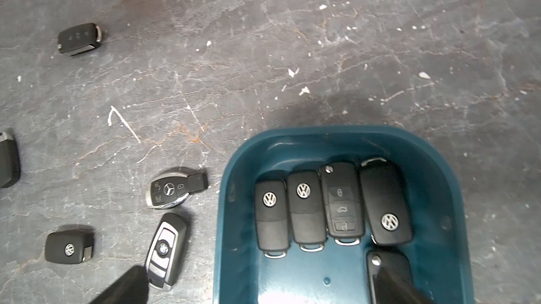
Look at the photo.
Q1. Suppose a coordinate system puts the BMW key at (165, 252) at a higher x than the Volkswagen fob at (68, 247). Toward which image side, right or left, does x increase?
A1. right

Q2. If you edit the photo so the Volkswagen fob at (68, 247) and the BMW key at (165, 252) trade places, would the BMW key at (165, 252) then be on the right or left of the Volkswagen fob at (68, 247)?
A2. left

